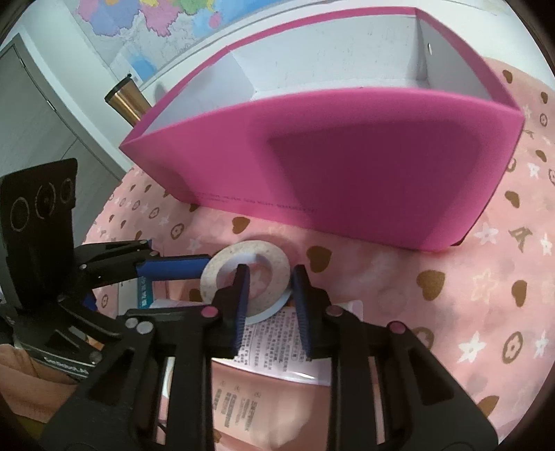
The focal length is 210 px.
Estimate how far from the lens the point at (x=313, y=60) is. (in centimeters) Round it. The camera is 23 cm from the point at (x=313, y=60).
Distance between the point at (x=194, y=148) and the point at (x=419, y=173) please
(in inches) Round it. About 5 in.
